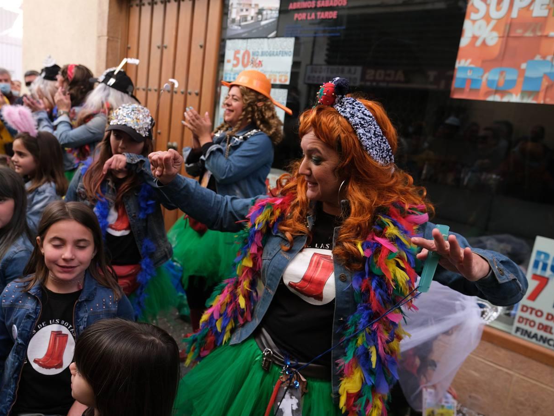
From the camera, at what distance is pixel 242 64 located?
489 centimetres

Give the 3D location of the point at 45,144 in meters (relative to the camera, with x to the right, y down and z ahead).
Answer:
(-1.72, -0.47, 3.40)

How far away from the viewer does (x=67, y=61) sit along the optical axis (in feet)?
22.3

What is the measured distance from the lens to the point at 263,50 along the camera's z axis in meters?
4.73

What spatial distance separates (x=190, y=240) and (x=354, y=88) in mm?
1908

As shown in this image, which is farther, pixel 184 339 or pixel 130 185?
pixel 130 185

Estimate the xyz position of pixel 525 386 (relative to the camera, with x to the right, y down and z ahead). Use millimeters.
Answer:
(1731, 1242, 3211)

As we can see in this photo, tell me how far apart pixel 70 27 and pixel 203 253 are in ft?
16.6

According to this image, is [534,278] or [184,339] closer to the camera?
[184,339]

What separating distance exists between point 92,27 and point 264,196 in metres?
5.32

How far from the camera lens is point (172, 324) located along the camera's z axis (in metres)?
3.95

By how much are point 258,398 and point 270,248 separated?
1.92 ft

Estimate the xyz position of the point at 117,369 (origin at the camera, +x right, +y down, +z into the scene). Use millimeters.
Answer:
(-471, 478, 1356)

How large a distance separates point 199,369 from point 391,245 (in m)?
1.00

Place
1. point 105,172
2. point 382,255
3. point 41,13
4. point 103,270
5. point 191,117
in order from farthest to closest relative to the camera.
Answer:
point 41,13
point 191,117
point 105,172
point 103,270
point 382,255

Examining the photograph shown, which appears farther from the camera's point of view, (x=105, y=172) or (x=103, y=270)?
(x=105, y=172)

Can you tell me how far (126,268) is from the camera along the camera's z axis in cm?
270

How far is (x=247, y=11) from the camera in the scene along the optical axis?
477 centimetres

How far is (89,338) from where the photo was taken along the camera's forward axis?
1.42 meters

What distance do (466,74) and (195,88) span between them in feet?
9.94

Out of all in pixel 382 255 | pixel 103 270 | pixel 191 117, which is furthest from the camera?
pixel 191 117

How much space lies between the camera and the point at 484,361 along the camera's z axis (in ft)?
11.1

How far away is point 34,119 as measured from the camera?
441cm
